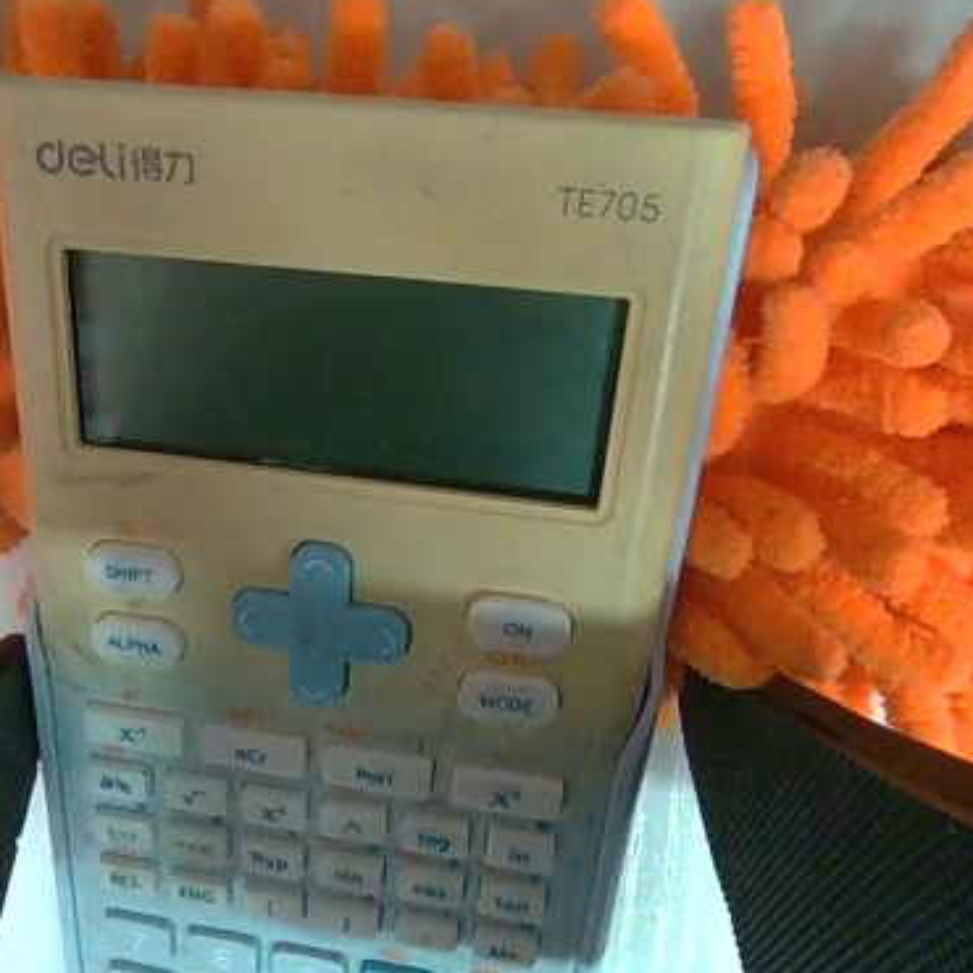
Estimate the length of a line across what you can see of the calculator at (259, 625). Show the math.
Actual span: about 7.2 cm
Edge pixels: (33, 611), (661, 650)
Span in the image = sqrt((661 - 33)^2 + (650 - 611)^2) = 629 px
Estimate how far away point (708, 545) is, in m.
0.120
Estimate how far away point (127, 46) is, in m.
0.162
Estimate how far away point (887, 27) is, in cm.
14.4
